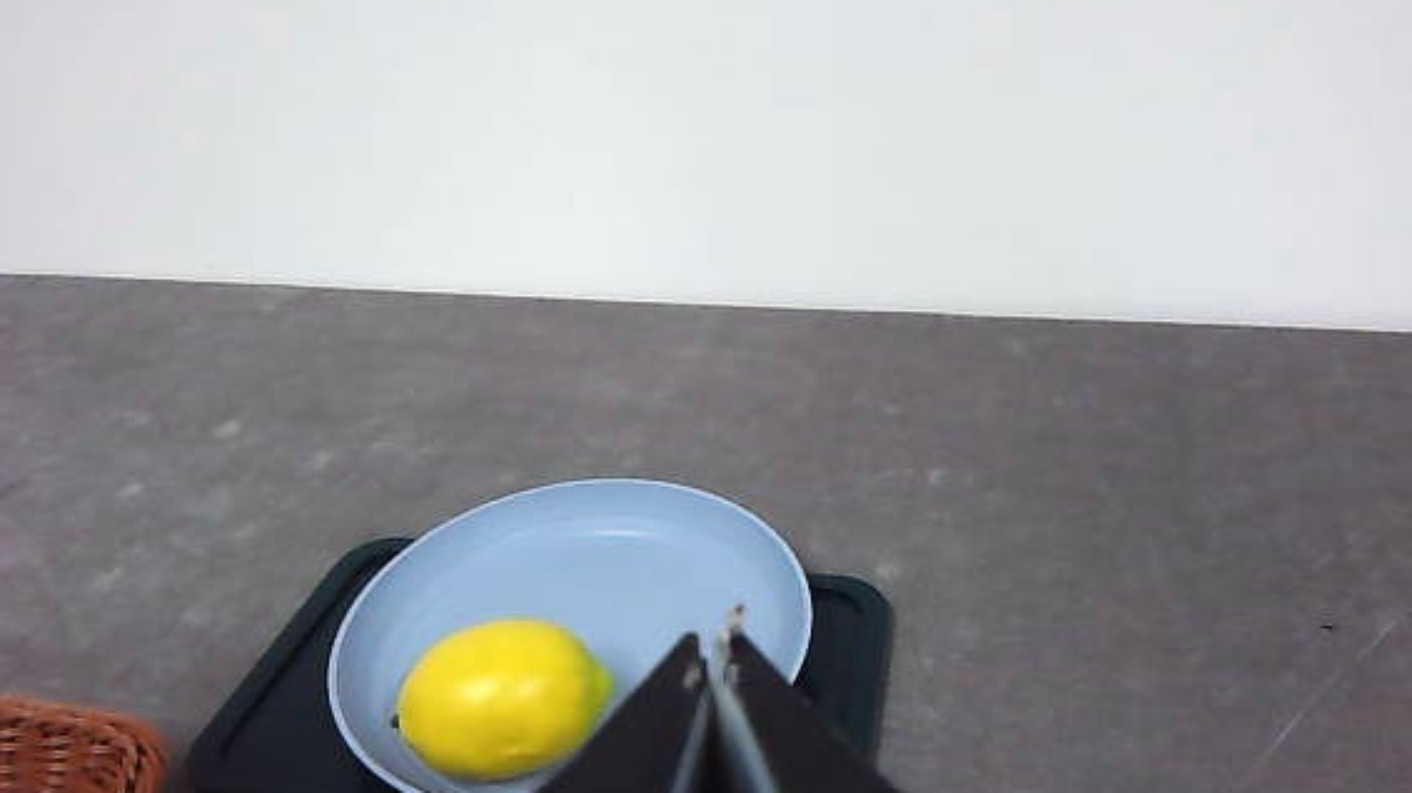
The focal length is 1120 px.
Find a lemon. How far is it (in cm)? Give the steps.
Location: (502, 696)
Edges: (434, 767), (570, 631)
Size in pixels = √((570 − 434)² + (767 − 631)²) = 192 px
Physical size ≈ 6.8 cm
Distance = focal length × physical size / size in pixels = 1120 × 6.8 / 192 = 39.7 cm
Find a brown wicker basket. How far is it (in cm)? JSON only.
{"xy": [41, 784], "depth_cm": 40.1}
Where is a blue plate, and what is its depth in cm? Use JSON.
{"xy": [634, 562], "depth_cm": 52.7}
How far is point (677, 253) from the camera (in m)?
0.78
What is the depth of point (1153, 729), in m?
0.44
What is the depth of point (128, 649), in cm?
52.6
